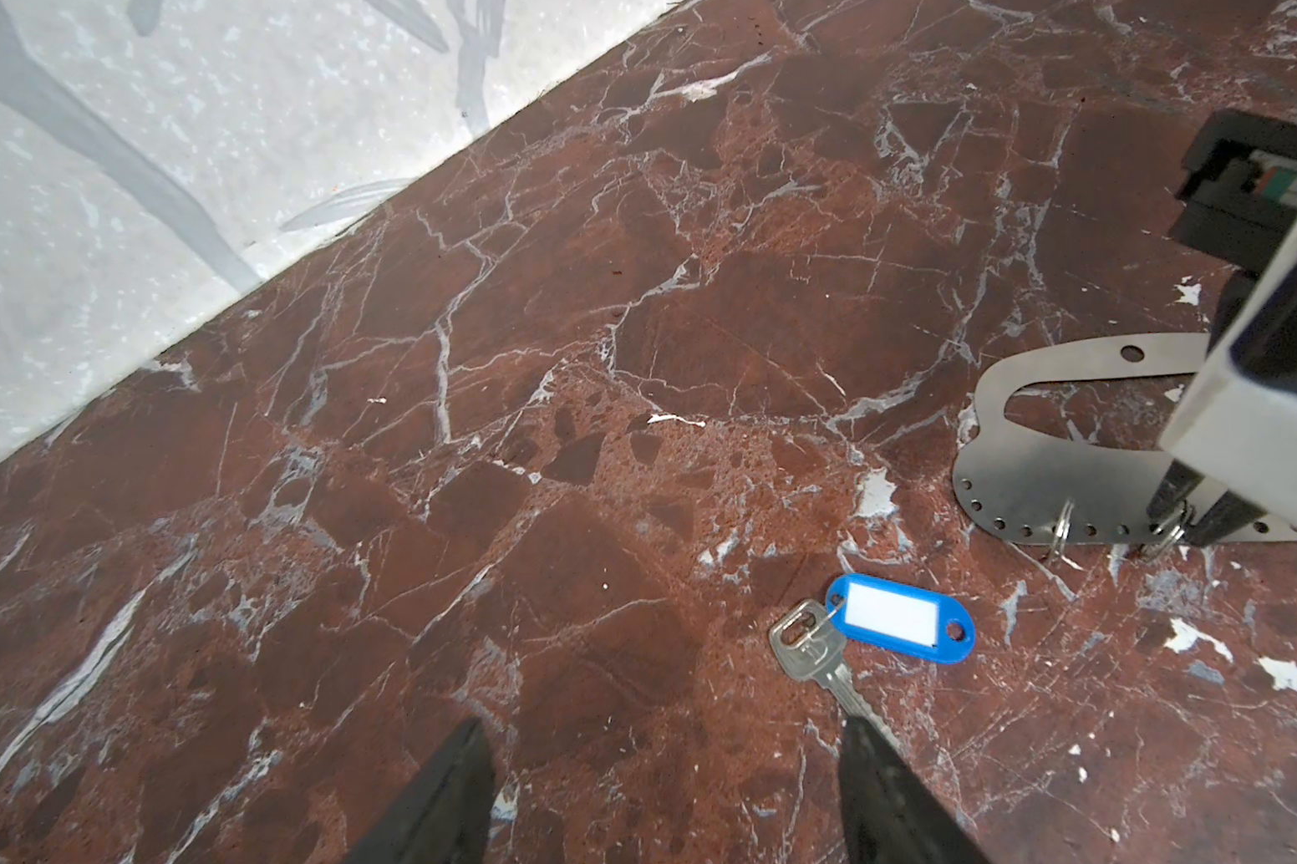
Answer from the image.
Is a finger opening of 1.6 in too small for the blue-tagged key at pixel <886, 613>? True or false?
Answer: false
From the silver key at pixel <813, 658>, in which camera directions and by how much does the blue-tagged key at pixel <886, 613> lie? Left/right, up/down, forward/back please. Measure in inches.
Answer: 1.0 right, 0.6 up and 0.0 forward
